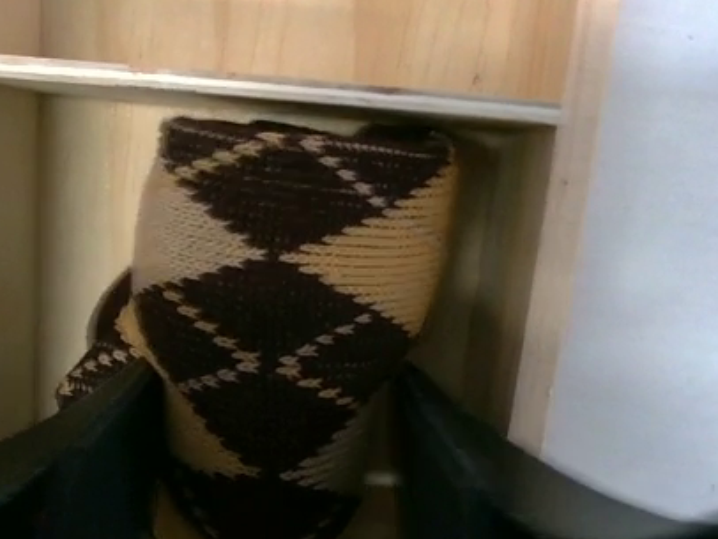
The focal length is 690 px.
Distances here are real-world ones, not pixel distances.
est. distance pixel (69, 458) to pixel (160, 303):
1.3 inches.
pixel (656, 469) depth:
6.7 inches.
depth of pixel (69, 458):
3.4 inches.
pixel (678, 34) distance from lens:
6.0 inches.
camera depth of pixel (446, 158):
4.6 inches.
